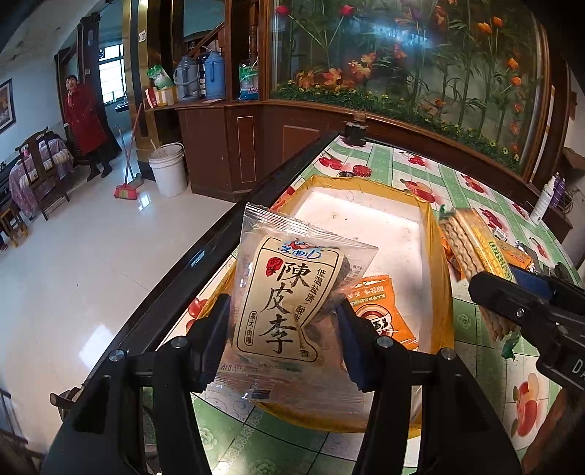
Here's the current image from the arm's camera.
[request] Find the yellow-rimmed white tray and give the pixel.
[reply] (x=437, y=256)
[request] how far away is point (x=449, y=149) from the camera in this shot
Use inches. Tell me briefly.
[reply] About 36.6 inches from the camera.
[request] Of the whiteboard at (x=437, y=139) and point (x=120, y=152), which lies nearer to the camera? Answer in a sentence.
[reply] I can't spot any whiteboard.
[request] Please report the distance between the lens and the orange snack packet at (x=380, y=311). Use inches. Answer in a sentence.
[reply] The orange snack packet at (x=380, y=311) sits about 7.0 inches away.
